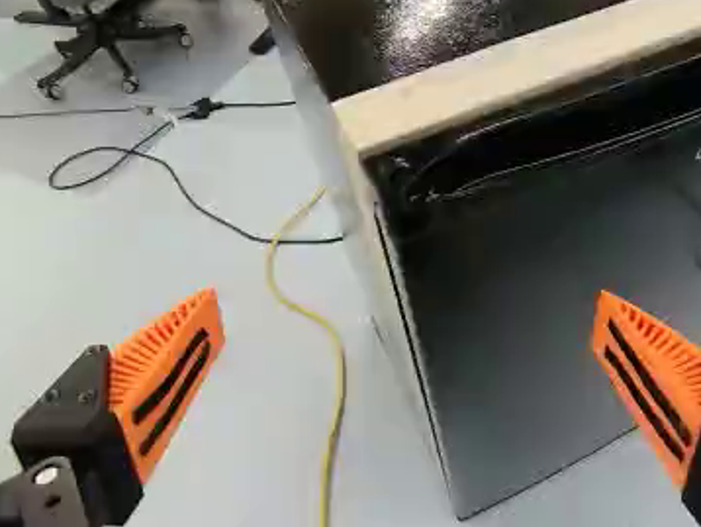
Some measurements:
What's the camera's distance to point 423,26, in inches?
Close to 11.5 in.
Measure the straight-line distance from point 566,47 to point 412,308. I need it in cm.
Approximately 17.9 cm.
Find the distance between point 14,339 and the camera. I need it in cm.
Somewhere near 126.7 cm.
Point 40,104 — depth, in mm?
2027 mm, roughly.
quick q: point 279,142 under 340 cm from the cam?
yes
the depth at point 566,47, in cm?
About 24.4 cm.
